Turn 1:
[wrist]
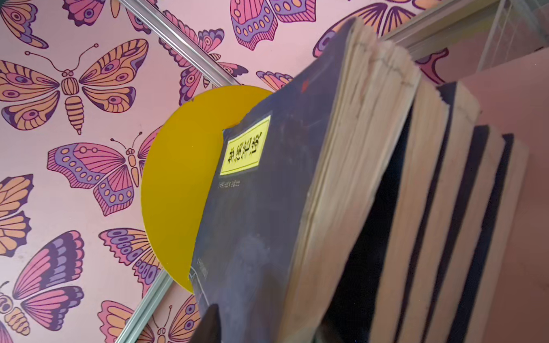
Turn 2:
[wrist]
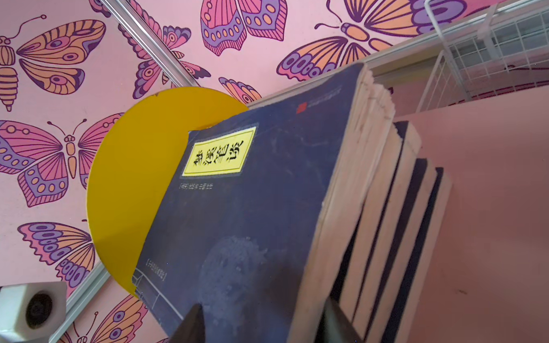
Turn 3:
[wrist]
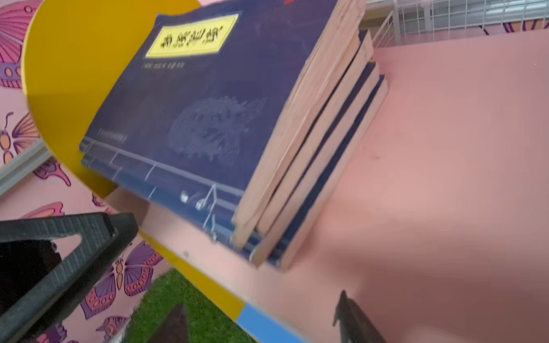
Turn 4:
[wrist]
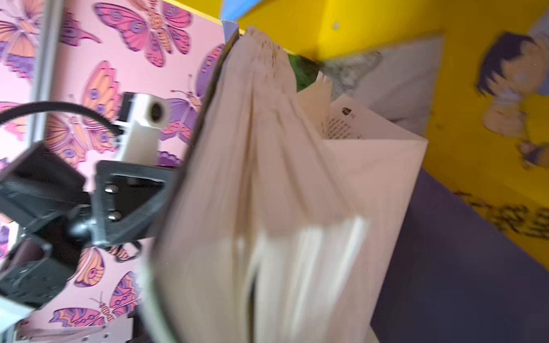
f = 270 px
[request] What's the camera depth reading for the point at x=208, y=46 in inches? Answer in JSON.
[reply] {"estimate_in": 26.6}
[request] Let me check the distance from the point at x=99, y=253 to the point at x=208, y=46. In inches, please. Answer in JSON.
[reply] {"estimate_in": 22.2}
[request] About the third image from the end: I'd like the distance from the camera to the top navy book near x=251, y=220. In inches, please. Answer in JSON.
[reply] {"estimate_in": 5.0}
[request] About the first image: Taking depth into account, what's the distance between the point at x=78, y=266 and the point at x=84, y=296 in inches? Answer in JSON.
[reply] {"estimate_in": 2.3}
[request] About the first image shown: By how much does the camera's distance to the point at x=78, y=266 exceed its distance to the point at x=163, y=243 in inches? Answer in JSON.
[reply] {"estimate_in": 12.4}
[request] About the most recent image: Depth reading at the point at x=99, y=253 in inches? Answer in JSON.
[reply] {"estimate_in": 26.9}
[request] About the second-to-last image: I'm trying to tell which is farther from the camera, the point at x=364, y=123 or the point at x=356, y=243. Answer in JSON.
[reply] {"estimate": "point at x=364, y=123"}
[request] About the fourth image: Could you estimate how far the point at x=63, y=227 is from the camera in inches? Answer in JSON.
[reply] {"estimate_in": 11.3}
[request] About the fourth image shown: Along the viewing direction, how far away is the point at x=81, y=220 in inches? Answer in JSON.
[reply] {"estimate_in": 11.2}
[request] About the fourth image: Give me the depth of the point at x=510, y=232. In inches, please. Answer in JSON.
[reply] {"estimate_in": 6.4}
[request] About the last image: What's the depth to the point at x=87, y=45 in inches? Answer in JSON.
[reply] {"estimate_in": 22.2}
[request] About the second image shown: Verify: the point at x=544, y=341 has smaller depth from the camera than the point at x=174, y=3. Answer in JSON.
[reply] {"estimate": true}
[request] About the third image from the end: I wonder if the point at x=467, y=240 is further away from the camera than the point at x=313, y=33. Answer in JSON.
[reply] {"estimate": false}
